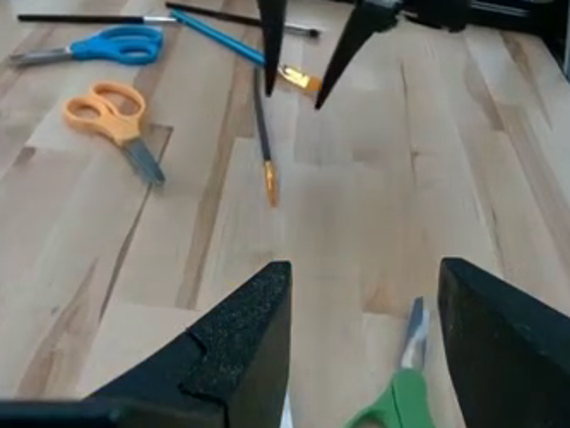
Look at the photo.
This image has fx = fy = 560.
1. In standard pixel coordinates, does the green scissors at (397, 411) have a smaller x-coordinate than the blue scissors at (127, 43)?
no
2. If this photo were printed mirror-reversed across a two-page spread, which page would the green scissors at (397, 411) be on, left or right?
left
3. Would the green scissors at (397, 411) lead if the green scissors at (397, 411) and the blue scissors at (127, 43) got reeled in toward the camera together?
yes
